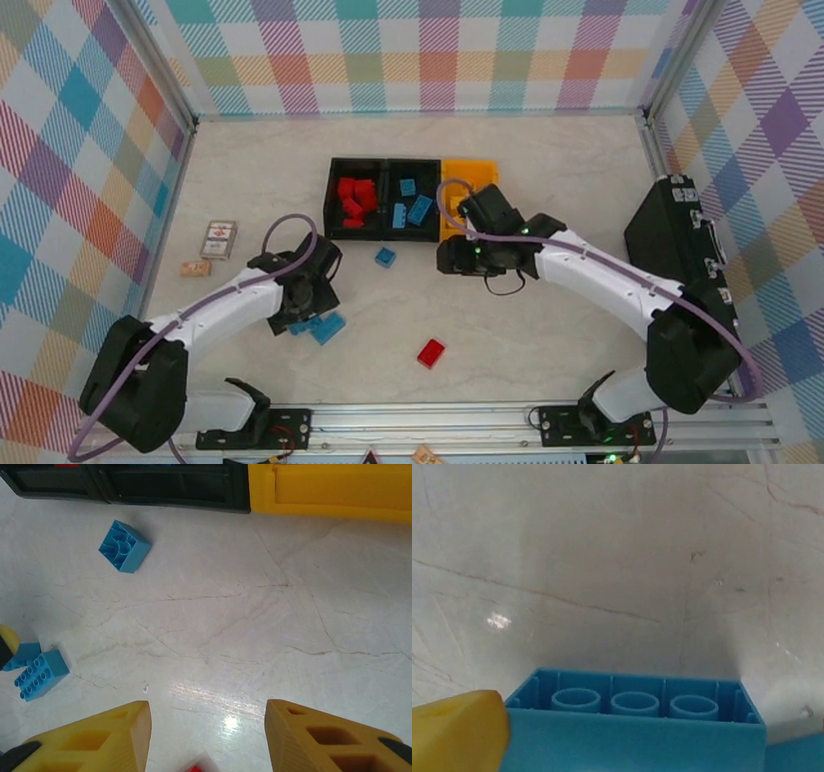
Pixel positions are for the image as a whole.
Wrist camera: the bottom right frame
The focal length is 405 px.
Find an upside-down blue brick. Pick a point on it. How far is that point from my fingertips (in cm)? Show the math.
Where the fingertips would meet: pixel (663, 711), depth ≈ 9.3 cm
Upside-down blue brick: pixel (635, 747), depth ≈ 9.3 cm
Ahead = object depth − fingertip depth = 9.3 − 9.3 = 0.0 cm
Right of the fingertips ≈ -0.6 cm
Down from the fingertips ≈ 0.9 cm
Distance = √(ahead² + right² + down²) = √(0.0² + (-0.6)² + 0.9²) = 1.1 cm
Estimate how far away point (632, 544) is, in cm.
11.8
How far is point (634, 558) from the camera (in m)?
0.118
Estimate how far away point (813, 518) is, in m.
0.116
